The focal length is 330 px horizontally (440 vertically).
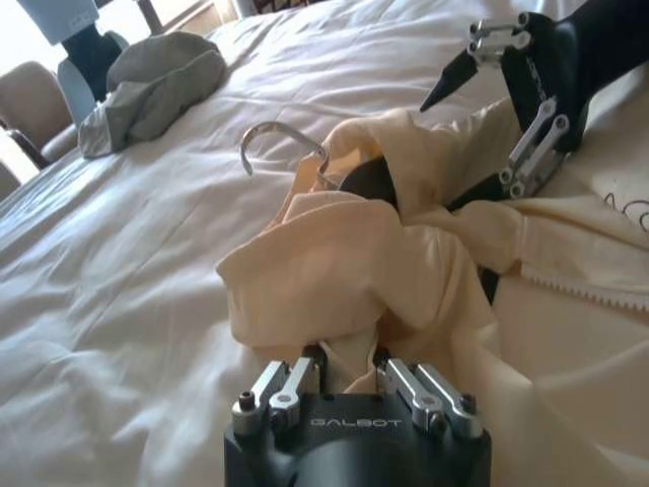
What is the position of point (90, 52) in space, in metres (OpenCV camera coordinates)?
(-0.900, -0.561, 1.248)

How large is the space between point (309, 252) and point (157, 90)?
0.755 meters

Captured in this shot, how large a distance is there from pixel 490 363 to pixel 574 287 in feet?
0.242

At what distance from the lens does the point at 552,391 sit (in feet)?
0.546

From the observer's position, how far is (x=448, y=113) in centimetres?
35.0

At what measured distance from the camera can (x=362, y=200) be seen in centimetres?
20.6

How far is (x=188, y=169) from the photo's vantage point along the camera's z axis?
52.8 cm

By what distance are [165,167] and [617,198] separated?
0.600 metres

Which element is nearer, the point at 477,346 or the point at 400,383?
the point at 400,383

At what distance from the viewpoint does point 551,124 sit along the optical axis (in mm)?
252

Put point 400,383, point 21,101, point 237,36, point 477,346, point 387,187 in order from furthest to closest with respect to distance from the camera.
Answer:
point 21,101 > point 237,36 > point 387,187 > point 477,346 > point 400,383

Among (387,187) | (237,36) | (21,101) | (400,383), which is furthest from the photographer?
(21,101)

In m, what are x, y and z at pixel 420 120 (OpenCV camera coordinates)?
(0.101, -0.105, 0.359)

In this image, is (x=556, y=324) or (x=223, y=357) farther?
(x=223, y=357)

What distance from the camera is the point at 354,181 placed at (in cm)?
24.8

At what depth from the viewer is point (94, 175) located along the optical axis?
783 millimetres

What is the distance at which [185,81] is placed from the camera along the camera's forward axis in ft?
2.572

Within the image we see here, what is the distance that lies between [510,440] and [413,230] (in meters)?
0.106

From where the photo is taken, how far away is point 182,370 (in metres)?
0.288

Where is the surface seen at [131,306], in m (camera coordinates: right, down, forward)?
(-0.221, 0.049, 0.370)

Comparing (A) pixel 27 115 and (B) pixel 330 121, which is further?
(A) pixel 27 115

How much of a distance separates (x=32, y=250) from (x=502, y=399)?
775 millimetres

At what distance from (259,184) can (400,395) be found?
31.9 cm
